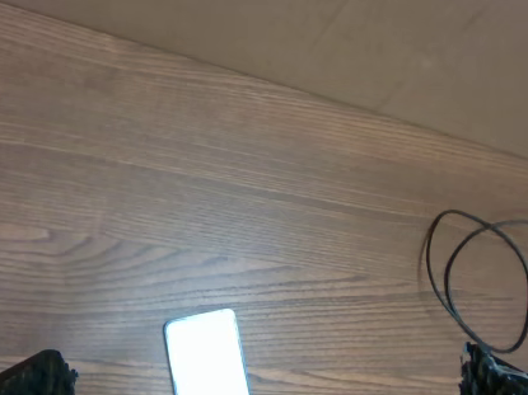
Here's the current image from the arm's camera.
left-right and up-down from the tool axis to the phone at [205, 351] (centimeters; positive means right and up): -7, -23
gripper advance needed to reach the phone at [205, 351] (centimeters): 26
